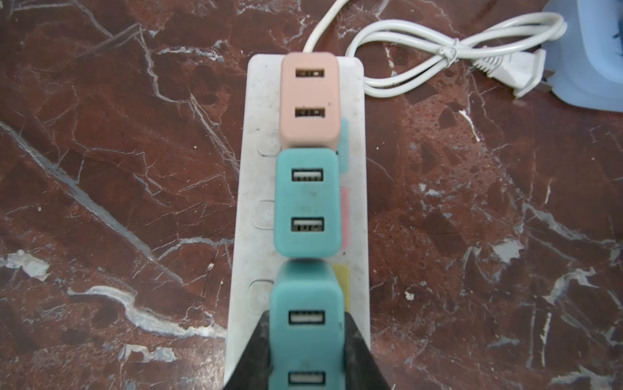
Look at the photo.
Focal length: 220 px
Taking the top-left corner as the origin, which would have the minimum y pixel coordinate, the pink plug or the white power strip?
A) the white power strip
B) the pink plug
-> B
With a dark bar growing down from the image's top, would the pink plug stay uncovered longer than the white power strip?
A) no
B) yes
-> A
